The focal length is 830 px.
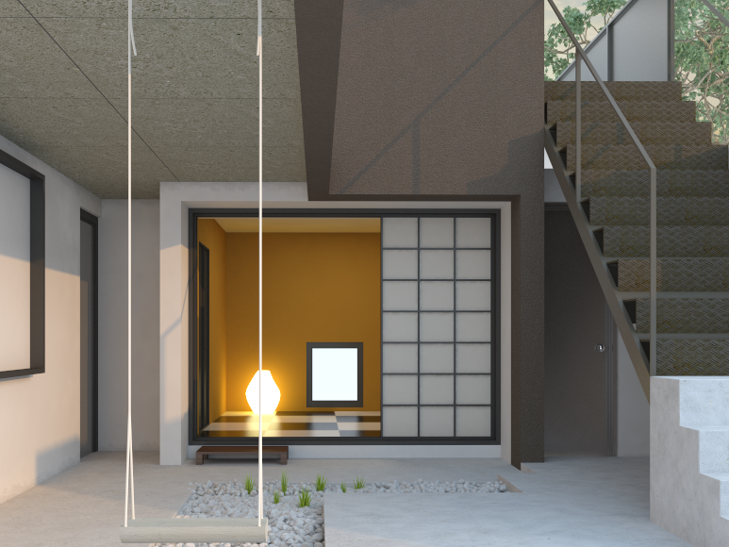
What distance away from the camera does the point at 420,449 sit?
22.2 ft

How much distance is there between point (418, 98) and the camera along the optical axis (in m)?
6.28

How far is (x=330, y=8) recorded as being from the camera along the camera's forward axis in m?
2.74

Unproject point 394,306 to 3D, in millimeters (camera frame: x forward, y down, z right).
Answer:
(6935, 281, 249)

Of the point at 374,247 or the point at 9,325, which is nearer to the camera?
the point at 9,325

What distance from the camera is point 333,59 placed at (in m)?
3.23

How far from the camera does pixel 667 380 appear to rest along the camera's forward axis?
4.03m

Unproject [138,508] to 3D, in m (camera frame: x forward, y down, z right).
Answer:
(4.64, 1.35, -1.30)

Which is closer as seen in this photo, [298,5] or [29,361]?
[298,5]

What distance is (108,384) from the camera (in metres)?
7.09

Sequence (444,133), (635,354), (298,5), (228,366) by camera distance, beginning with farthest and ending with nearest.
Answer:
(228,366) > (444,133) > (635,354) > (298,5)

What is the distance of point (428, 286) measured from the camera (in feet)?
22.8

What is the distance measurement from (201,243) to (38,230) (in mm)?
2300

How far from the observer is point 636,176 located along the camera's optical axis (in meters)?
5.58

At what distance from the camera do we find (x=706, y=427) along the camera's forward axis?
3.80m

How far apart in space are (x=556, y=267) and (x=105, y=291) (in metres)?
3.80

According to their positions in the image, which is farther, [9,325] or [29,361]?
[29,361]

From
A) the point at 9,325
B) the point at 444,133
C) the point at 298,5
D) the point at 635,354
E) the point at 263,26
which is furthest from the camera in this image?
the point at 444,133

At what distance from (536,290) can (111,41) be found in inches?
149

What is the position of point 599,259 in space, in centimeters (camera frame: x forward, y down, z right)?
(503, -8, 139)

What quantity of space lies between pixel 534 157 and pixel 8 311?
3817mm

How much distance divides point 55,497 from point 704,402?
372cm

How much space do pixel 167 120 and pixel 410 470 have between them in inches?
121
